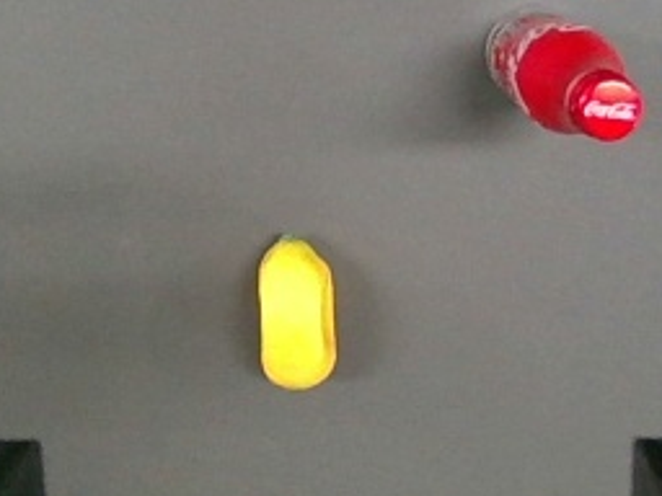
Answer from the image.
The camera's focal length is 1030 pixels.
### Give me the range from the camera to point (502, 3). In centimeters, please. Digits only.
57.3

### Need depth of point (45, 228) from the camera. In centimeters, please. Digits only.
61.8

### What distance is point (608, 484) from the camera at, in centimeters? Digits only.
68.2

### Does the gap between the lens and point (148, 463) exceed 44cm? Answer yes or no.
Yes.

